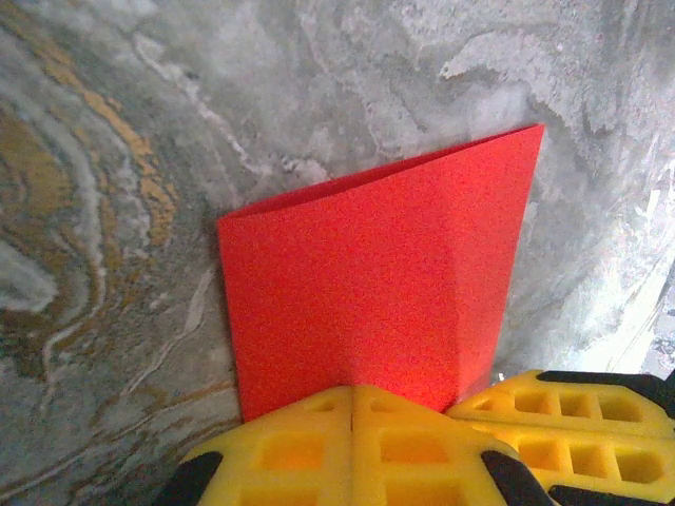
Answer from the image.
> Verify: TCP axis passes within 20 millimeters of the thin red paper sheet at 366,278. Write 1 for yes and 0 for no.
0
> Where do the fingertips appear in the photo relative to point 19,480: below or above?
above
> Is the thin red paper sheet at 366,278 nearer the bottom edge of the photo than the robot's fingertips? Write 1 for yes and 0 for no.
0
